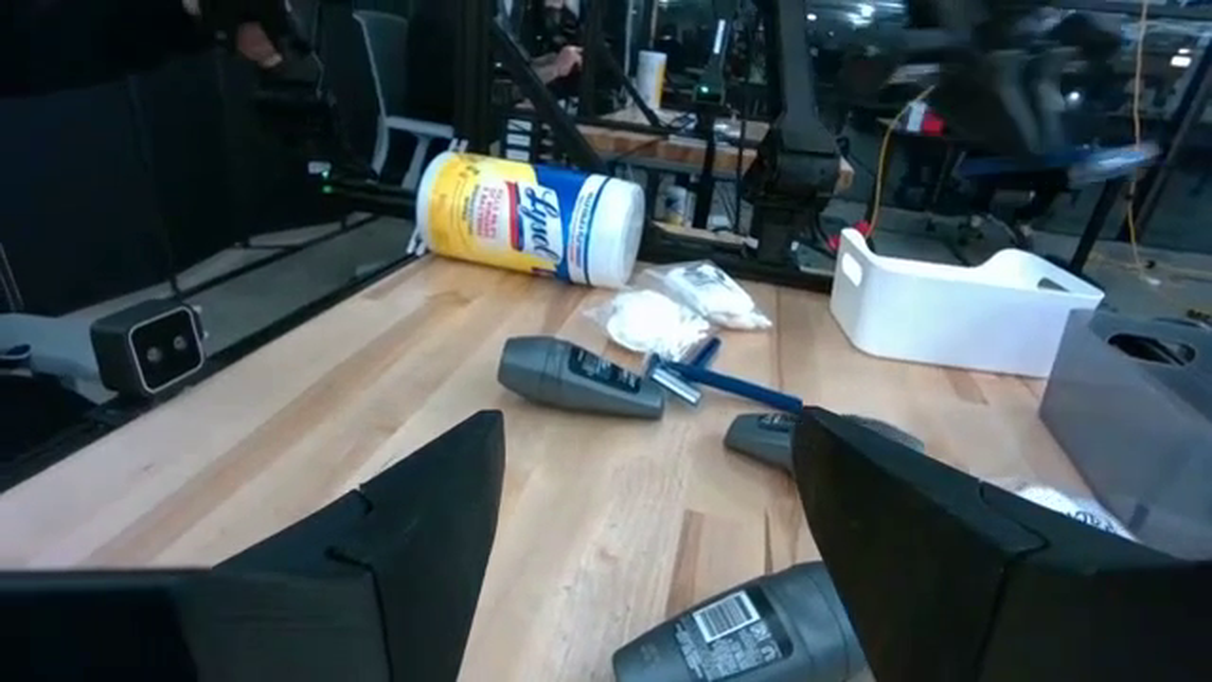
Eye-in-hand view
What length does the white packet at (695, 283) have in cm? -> Tip to tip, the white packet at (695, 283) measures about 10.9 centimeters.
